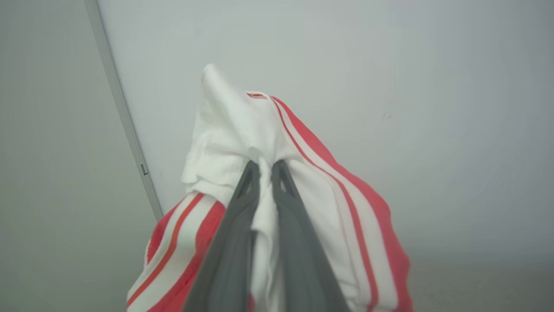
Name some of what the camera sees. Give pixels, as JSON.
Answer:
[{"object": "garment", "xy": [224, 130]}]

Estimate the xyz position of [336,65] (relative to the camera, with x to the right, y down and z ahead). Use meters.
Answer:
(0.132, -0.179, 0.450)

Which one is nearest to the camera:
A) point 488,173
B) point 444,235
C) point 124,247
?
point 488,173

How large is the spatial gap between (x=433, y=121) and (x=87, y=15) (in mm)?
816

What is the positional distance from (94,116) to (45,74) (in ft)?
0.415

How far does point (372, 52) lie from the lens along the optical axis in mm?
428

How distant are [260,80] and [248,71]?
1.39 inches

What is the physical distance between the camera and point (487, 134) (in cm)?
42.3

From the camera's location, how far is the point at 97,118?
51.0 cm

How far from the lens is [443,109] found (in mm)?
429

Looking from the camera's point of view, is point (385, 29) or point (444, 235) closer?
point (385, 29)

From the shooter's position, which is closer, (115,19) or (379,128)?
(379,128)

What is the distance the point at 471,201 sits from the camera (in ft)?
1.548

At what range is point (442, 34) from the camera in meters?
0.390

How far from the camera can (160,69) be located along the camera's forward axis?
0.548 metres

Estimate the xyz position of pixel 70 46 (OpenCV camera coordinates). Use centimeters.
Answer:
(-44.7, -22.4, 43.7)

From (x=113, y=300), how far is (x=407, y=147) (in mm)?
863

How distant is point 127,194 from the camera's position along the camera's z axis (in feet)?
1.965
